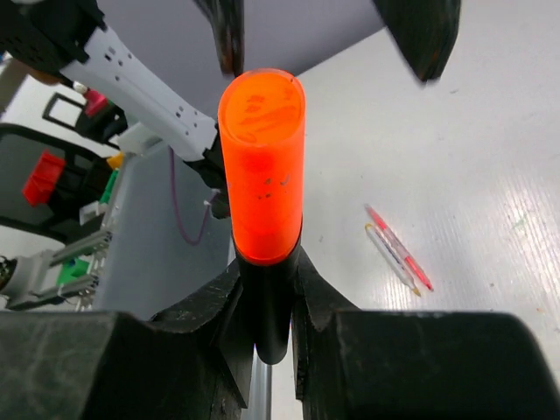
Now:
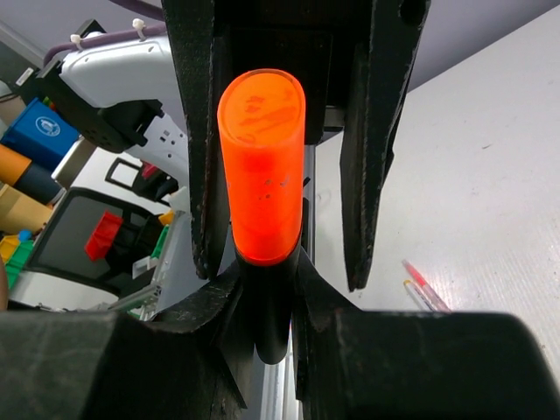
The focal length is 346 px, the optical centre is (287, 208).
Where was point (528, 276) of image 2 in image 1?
[484, 220]
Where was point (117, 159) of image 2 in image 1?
[55, 94]
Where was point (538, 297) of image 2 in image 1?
[492, 239]
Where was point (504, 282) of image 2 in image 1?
[461, 225]
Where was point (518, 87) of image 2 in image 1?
[490, 29]
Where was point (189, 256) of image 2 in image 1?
[142, 199]
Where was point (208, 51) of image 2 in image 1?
out of view
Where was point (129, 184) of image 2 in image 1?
[72, 123]
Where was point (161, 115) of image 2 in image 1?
[104, 29]
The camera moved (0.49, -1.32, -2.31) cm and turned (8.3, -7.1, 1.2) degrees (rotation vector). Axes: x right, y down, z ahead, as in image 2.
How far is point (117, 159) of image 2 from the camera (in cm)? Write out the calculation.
In image 1: (55, 94)
Lens distortion: small
Without the rotation = (55, 94) rotated by (-8.3, 7.1, -1.2) degrees = (117, 157)
Shift in y = 157 - 159 = -2 px, too small to triangulate
Depth ≈ 225.7 cm
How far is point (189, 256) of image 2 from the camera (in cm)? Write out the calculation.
In image 1: (142, 199)
Lens distortion: small
Without the rotation = (142, 199) rotated by (-8.3, 7.1, -1.2) degrees = (190, 251)
Shift in y = 251 - 256 = -5 px, too small to triangulate
Depth ≈ 93.5 cm
